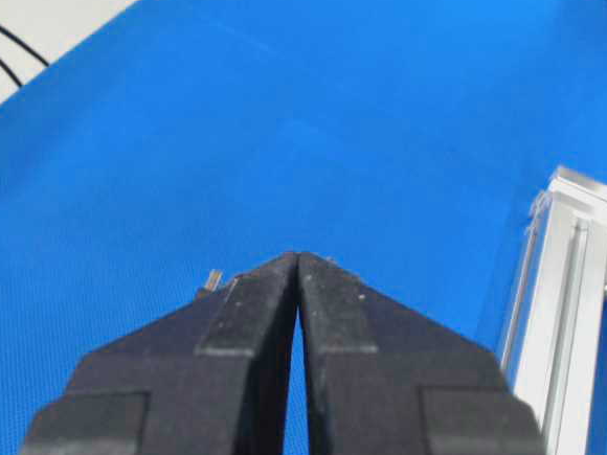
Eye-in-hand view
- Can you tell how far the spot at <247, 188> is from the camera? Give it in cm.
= 30.9
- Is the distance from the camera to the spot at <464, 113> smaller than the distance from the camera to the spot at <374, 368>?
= no
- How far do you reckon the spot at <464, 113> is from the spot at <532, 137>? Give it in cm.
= 3.8
